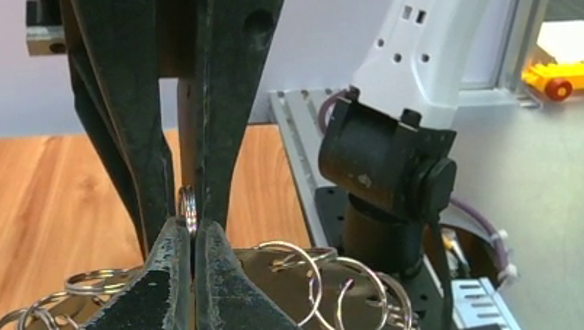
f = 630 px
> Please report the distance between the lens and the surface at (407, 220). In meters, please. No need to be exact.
0.47
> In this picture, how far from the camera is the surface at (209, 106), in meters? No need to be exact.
0.16
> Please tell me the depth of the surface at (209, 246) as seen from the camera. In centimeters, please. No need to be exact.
12
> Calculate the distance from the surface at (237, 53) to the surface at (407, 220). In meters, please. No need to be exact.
0.33
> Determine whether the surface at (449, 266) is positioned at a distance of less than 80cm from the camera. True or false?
True.
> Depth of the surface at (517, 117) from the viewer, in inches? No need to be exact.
30
